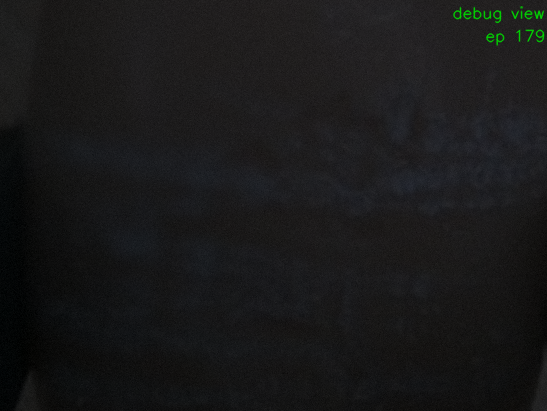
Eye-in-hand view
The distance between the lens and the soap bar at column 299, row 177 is 0.07 m.
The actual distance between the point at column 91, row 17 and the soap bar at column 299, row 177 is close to 0.02 m.
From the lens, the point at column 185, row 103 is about 0.07 m away.
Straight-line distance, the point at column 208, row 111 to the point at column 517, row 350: 0.04 m.
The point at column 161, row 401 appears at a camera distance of 0.08 m.
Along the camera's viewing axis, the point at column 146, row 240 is 0.07 m out.
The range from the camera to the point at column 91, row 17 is 0.07 m.
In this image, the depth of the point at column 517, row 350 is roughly 0.08 m.
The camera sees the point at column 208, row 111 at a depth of 0.07 m.
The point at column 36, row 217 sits 0.08 m from the camera.
